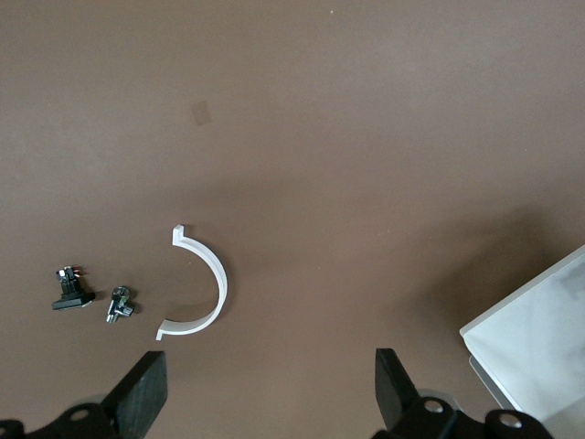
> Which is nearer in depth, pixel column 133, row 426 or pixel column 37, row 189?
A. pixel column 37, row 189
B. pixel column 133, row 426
B
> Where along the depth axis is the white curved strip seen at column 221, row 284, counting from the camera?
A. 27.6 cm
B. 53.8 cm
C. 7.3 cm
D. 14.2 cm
B
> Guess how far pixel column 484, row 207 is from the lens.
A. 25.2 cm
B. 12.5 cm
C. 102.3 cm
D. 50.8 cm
D
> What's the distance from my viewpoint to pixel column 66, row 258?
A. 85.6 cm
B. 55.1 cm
B
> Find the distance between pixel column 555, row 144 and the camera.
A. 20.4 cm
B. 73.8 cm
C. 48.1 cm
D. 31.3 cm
C
